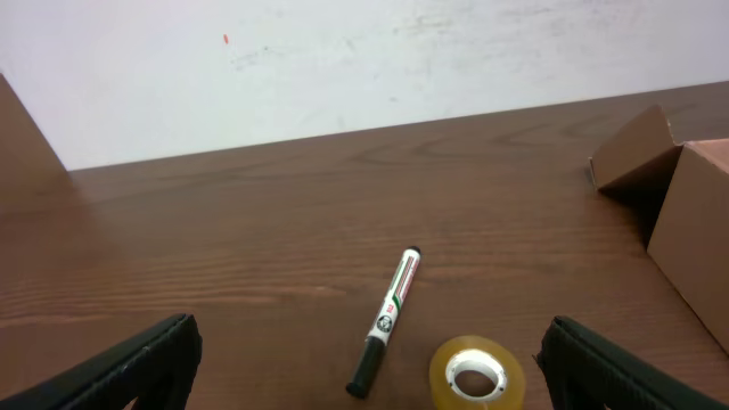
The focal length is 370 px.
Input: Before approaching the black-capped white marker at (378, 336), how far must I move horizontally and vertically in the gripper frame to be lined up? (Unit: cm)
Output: right: 1 cm and down: 12 cm
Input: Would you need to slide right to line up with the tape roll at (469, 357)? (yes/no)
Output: yes
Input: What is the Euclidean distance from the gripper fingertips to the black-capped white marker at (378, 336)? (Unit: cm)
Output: 17 cm
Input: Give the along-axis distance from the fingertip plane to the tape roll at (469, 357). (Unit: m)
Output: 0.10 m
